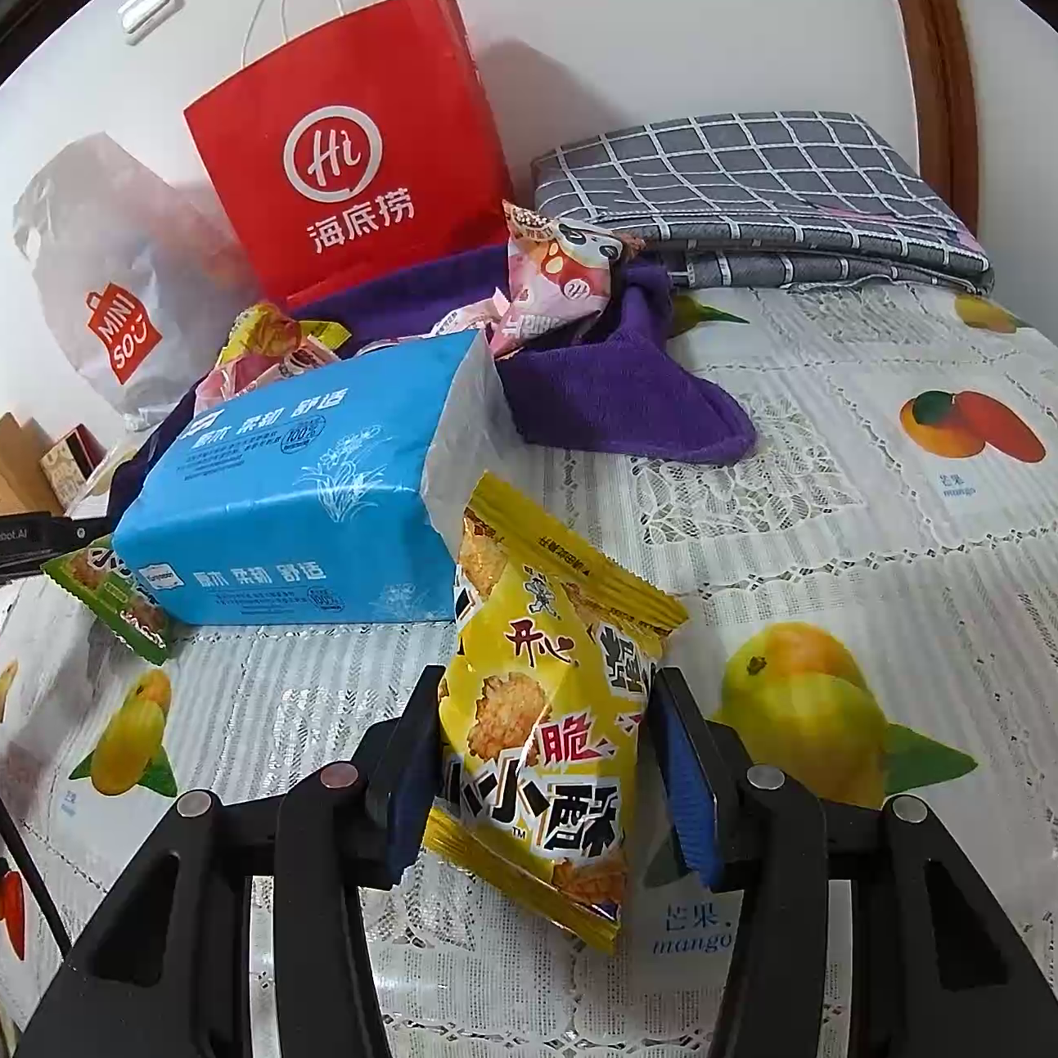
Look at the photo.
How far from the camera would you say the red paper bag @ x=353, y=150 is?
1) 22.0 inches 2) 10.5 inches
2)
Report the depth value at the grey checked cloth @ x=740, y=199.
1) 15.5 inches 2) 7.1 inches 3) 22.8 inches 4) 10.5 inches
4)
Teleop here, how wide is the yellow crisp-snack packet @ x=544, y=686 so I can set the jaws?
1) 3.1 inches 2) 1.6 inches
2)
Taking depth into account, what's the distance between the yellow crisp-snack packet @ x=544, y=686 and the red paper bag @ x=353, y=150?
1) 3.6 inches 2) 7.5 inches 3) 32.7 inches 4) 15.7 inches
4)
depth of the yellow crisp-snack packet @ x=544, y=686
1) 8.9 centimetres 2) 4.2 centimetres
1)
